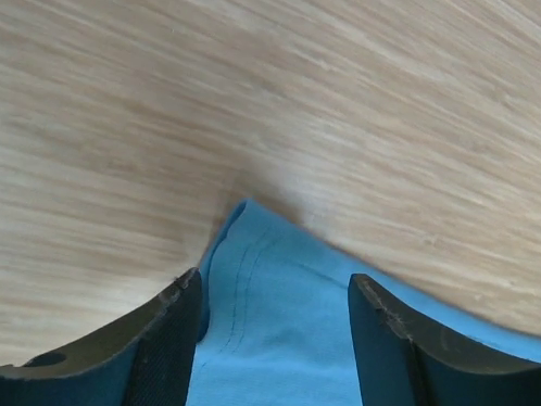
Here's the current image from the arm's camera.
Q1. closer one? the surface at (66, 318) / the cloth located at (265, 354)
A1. The surface at (66, 318).

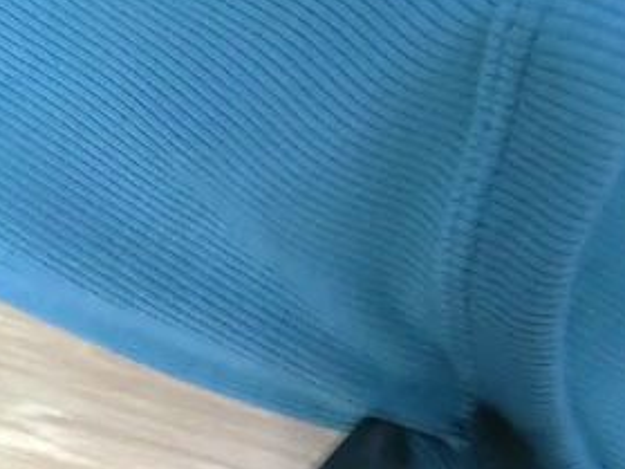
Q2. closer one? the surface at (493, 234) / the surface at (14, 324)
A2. The surface at (493, 234).

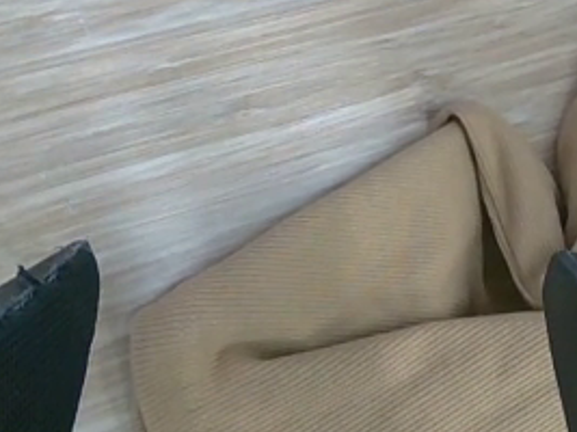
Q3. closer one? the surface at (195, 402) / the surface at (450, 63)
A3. The surface at (195, 402).

